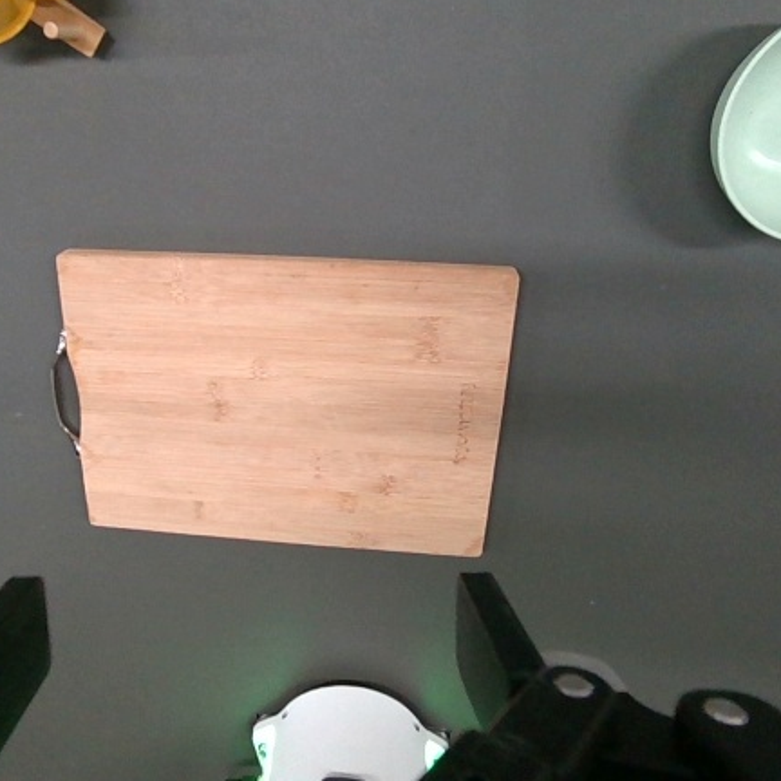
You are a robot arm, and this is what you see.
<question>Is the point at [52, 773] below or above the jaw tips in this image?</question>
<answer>The point at [52, 773] appears below the jaw tips in the image.</answer>
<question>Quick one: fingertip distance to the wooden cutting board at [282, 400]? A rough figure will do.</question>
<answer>It's 371 millimeters.</answer>
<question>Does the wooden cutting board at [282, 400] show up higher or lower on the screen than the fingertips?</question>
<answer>The wooden cutting board at [282, 400] is higher in the image.</answer>
